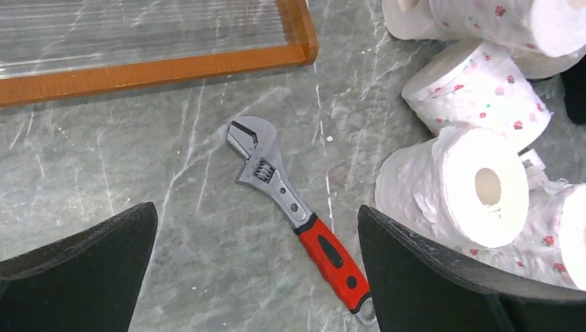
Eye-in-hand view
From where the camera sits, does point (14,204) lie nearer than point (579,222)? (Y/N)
Y.
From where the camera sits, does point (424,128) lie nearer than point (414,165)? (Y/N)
N.
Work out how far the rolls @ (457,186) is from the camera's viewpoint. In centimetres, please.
32.6 cm.
